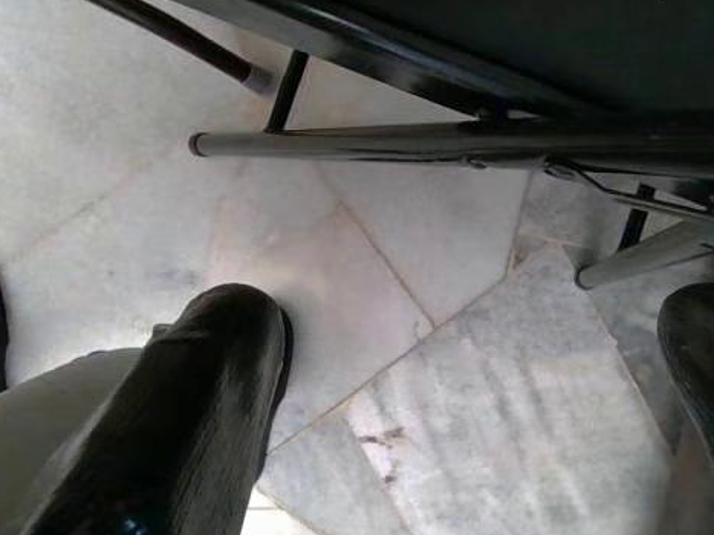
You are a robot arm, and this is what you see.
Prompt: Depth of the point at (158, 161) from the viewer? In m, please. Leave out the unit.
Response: 0.637

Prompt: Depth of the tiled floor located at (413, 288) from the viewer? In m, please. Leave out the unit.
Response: 0.641

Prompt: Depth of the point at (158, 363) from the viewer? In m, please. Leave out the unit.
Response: 0.074

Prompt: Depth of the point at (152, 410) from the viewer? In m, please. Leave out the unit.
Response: 0.068

